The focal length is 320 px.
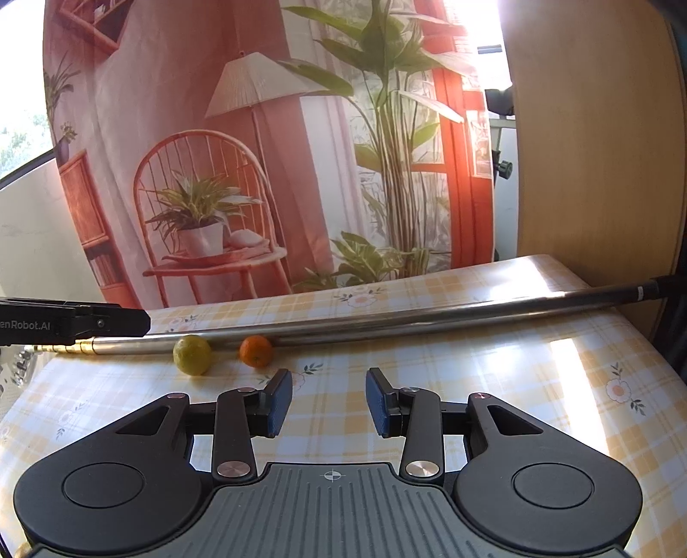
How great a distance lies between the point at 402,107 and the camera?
552 mm

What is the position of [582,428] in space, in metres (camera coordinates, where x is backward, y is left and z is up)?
(-0.185, -0.204, -0.103)

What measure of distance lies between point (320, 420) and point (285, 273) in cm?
57.8

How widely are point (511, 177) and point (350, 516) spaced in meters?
0.945

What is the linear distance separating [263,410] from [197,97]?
75.4 centimetres

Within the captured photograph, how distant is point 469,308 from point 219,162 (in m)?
0.630

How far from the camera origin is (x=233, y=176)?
0.685 m

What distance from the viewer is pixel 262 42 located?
507 mm

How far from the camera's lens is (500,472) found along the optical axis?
5.1cm

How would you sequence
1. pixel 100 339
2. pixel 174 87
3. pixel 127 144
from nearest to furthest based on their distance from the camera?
pixel 100 339, pixel 174 87, pixel 127 144

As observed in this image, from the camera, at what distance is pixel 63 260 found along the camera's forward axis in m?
0.985

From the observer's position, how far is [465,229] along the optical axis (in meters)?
0.653

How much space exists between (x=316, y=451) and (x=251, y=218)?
0.620 m

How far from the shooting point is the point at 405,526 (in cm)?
4.2

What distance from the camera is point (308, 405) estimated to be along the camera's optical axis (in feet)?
0.934

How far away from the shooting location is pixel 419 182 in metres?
0.628

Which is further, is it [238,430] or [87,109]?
[87,109]

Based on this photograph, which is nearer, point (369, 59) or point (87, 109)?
point (369, 59)

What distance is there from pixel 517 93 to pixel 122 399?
727mm

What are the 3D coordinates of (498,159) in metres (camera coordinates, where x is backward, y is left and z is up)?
(-0.738, -0.465, 0.391)

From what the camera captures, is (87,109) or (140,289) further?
(140,289)

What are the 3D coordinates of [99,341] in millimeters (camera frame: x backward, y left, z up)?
(-414, 367, -65)

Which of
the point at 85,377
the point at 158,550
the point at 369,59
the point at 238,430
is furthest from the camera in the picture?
the point at 369,59
